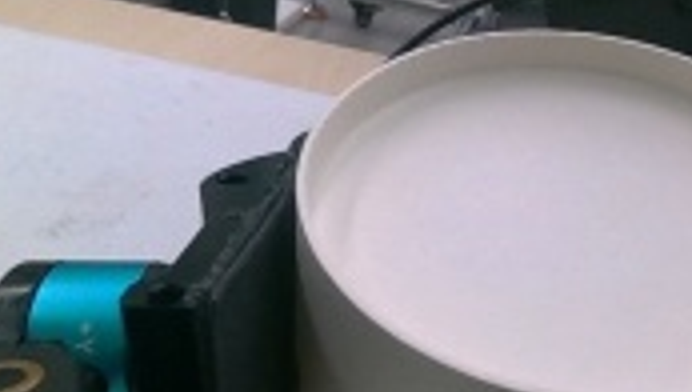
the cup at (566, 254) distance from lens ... 2.9 in
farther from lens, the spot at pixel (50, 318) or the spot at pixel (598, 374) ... the spot at pixel (50, 318)
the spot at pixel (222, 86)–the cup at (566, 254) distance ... 16.0 in
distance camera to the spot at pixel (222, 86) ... 18.3 in
